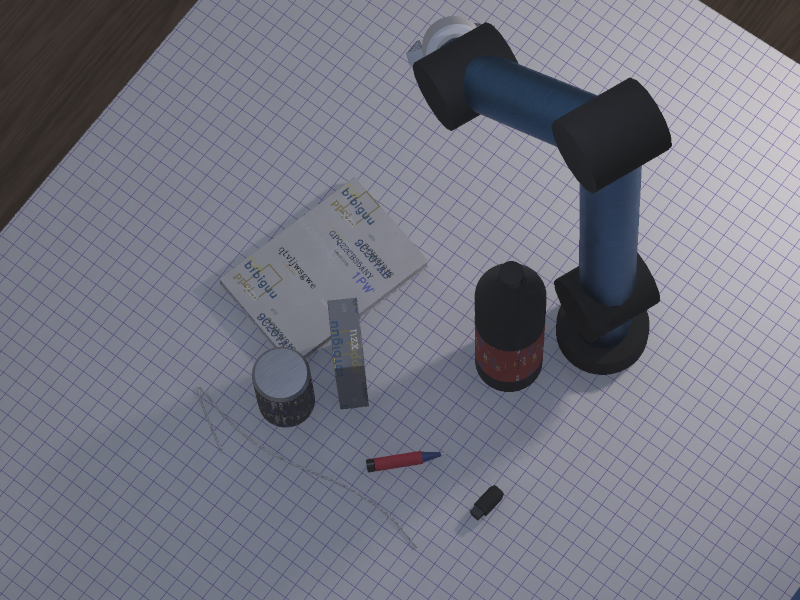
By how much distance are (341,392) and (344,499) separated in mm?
139

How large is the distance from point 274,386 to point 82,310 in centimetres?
32.0

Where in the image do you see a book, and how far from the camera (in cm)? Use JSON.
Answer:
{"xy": [323, 269], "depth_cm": 354.7}

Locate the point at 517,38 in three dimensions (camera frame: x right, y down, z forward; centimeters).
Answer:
(16.0, -35.6, 368.0)

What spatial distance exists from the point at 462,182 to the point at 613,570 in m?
0.57

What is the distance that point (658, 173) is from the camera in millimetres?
3603

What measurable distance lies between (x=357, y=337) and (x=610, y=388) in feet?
1.18

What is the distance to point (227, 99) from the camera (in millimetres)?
3660

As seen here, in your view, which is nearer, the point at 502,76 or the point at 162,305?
the point at 502,76

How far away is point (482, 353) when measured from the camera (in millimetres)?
3411

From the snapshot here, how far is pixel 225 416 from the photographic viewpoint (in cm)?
349.5

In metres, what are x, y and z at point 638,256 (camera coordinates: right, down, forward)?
(0.296, -0.054, 3.354)

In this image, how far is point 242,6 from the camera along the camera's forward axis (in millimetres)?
3709

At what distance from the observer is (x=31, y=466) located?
3.48 metres

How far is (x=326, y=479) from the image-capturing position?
11.358ft

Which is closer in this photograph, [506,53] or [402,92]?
[506,53]

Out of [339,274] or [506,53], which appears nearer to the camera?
[506,53]

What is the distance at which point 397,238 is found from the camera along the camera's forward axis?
11.678 ft
